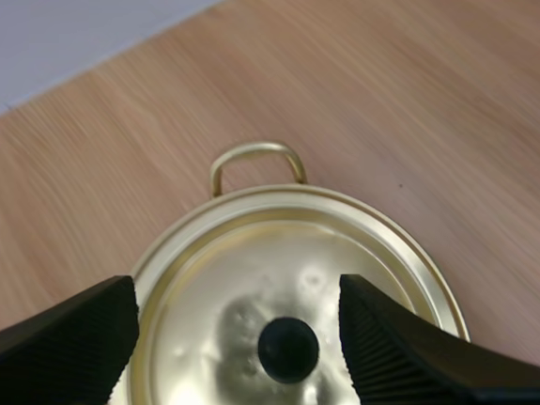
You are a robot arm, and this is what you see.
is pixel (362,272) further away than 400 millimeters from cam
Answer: no
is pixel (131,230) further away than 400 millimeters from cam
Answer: no
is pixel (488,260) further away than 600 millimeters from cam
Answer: no
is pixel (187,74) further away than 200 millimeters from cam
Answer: yes
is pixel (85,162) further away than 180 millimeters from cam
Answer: yes
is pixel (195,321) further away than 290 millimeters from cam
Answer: no
